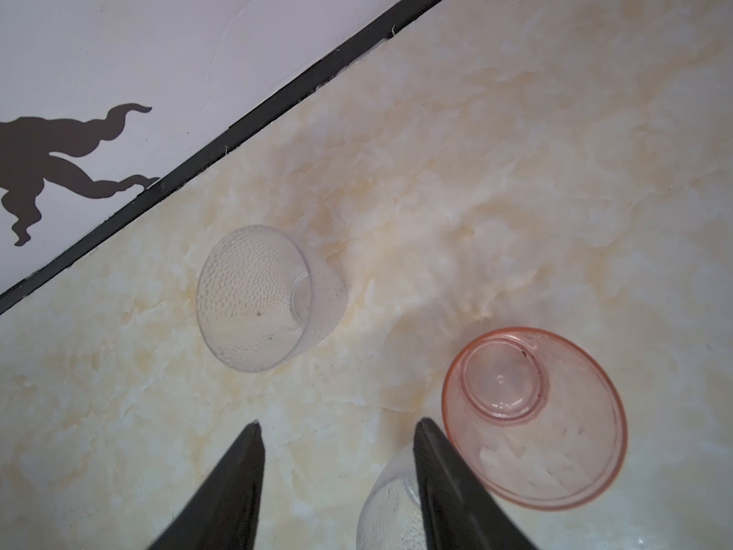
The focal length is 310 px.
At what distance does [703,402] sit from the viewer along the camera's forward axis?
0.199 meters

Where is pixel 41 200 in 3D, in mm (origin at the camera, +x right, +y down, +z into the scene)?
(-360, -77, 304)

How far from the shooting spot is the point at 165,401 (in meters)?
0.292

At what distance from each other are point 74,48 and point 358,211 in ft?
0.828

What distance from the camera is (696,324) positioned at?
0.203m

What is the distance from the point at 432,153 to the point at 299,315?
0.545 feet

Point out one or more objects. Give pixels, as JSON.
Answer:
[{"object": "pinkish-orange glass", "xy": [534, 418]}]

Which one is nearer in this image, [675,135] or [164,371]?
[675,135]

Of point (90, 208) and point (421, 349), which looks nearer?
point (421, 349)

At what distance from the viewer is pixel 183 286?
0.298m

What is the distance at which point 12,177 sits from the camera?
27.1 centimetres

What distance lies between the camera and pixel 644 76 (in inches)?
8.58

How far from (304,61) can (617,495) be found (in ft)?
1.306

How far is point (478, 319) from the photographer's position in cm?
23.1

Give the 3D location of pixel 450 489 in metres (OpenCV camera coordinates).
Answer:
(0.018, 0.044, 0.072)

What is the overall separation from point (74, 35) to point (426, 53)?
276mm

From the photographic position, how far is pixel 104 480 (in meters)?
0.302

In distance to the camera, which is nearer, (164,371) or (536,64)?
(536,64)
